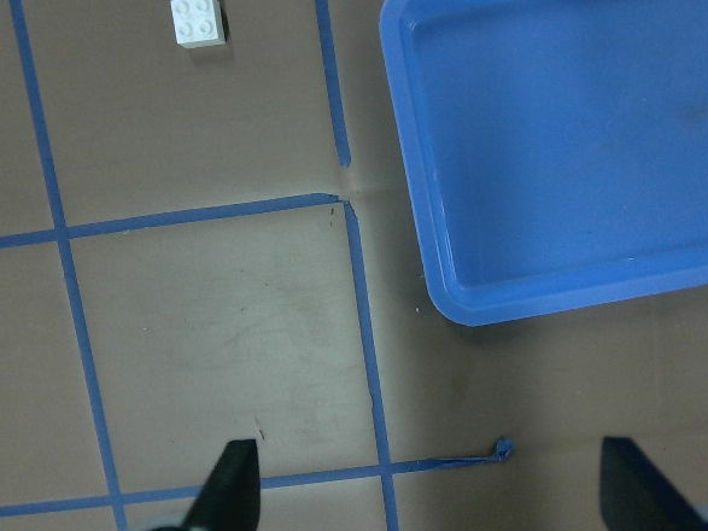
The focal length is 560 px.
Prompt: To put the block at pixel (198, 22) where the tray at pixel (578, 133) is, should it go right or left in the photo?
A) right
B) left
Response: A) right

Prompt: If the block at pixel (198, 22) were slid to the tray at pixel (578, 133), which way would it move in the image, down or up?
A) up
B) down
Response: B) down

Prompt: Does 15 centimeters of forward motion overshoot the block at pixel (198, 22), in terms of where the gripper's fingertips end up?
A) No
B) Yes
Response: A) No

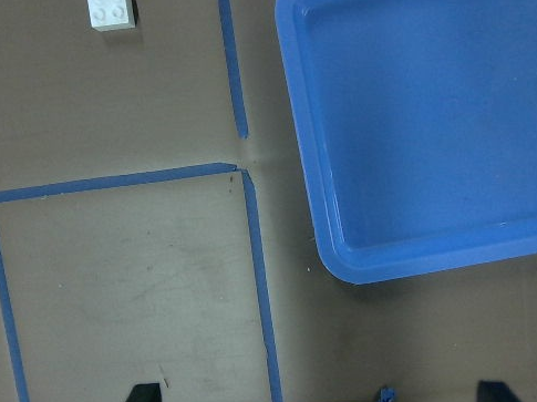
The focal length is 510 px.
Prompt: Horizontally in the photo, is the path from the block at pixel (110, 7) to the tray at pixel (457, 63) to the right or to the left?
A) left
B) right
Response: B) right

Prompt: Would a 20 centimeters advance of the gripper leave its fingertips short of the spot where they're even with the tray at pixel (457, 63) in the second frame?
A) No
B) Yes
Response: B) Yes

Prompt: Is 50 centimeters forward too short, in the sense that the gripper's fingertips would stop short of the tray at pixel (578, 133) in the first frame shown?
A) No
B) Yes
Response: A) No

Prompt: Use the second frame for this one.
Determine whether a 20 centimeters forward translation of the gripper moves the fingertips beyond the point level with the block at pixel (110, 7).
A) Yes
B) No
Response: B) No

